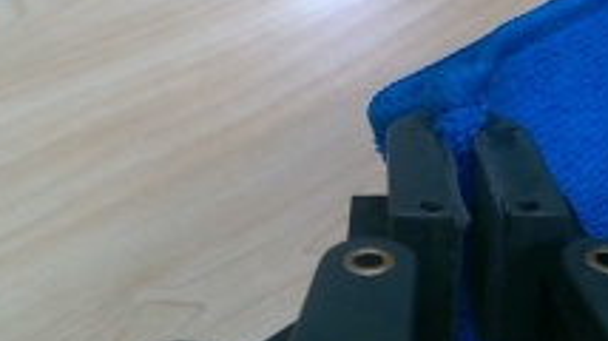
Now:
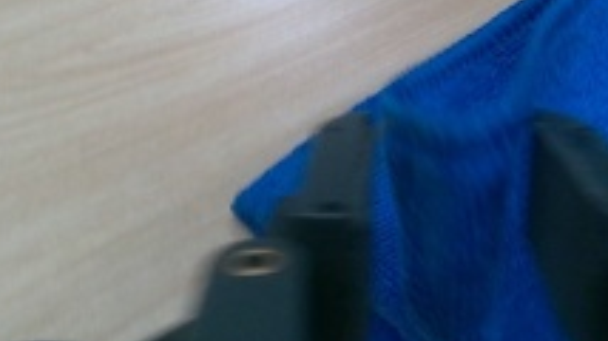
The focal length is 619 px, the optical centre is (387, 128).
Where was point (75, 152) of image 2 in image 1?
out of view
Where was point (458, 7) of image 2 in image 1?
out of view
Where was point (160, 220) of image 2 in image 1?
out of view
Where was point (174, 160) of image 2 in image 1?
out of view
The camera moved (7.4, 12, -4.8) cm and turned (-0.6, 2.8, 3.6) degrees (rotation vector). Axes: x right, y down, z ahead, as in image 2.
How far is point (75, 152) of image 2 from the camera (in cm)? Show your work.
In image 1: out of view, so can't triangulate
Estimated depth ≈ 19.6 cm
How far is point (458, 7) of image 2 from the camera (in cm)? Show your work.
In image 1: out of view, so can't triangulate
Estimated depth ≈ 25.7 cm
